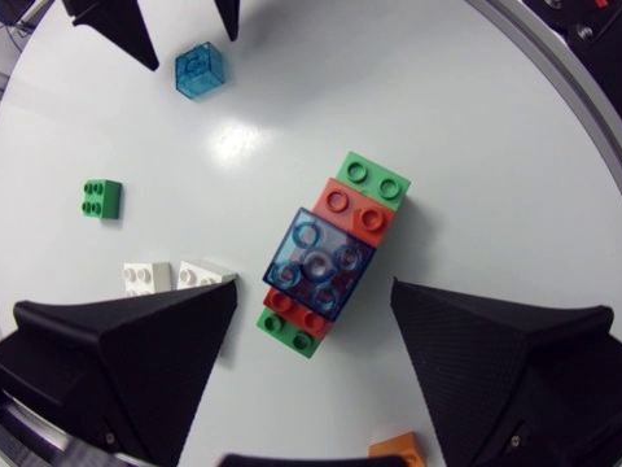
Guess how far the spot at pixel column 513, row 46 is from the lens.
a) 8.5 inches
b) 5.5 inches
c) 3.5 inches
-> b
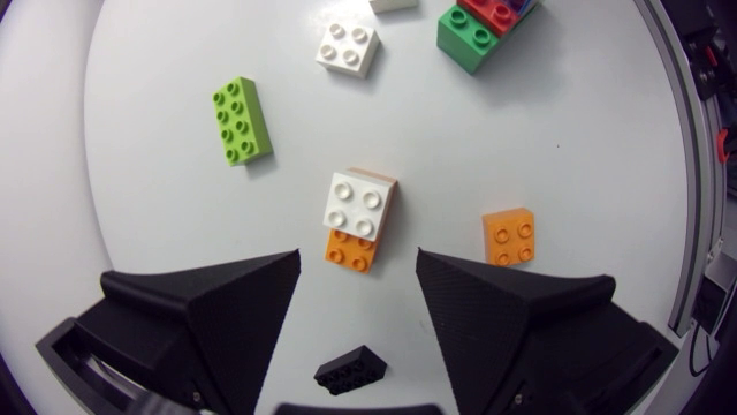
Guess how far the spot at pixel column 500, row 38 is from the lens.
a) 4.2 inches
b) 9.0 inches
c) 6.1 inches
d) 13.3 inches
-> a
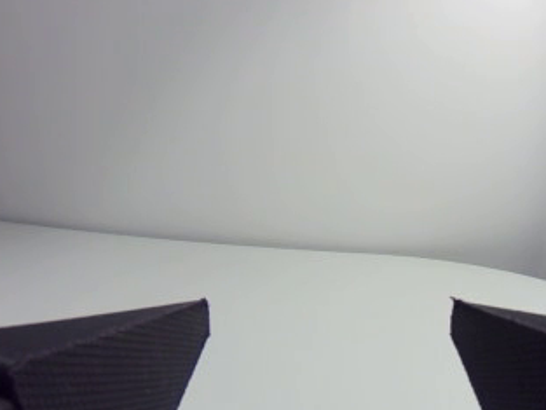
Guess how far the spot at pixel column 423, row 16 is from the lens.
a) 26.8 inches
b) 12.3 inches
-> a
